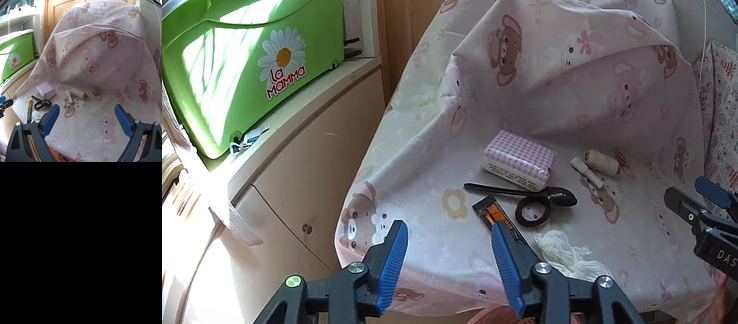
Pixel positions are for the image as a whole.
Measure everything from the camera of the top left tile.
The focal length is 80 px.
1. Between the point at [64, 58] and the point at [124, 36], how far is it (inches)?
8.0 in
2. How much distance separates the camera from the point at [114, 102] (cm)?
21.6 cm
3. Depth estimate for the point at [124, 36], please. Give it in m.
0.145 m
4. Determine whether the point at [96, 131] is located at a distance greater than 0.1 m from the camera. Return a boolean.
True
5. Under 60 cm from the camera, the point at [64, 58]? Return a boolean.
True
